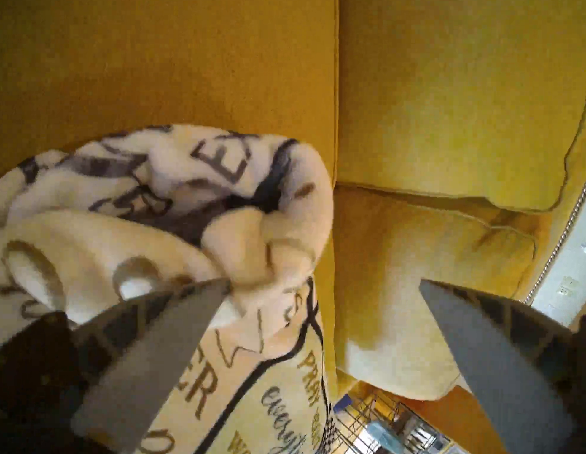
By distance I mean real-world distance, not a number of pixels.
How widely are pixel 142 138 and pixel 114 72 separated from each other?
0.05 metres

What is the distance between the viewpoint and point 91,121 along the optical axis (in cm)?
16.4

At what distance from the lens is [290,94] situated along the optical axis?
0.26 meters

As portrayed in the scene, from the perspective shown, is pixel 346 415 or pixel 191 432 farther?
pixel 346 415

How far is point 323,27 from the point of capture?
0.829 feet

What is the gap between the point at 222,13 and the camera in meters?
0.18

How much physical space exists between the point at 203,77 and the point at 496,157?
33.2 centimetres

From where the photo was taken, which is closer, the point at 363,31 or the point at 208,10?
the point at 208,10

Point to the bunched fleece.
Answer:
(151,239)

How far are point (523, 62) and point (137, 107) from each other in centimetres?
35.0

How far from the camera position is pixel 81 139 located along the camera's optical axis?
165 mm

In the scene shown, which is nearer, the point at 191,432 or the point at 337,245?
the point at 191,432

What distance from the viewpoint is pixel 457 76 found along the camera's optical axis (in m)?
0.26

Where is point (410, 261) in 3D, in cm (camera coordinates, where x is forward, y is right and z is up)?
(46.4, 19.6, -5.9)

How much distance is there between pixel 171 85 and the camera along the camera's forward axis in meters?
0.19

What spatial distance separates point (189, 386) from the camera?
220 mm

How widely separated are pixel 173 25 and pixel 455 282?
49.0cm

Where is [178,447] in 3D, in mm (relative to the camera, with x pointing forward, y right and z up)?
(208, -91, -171)
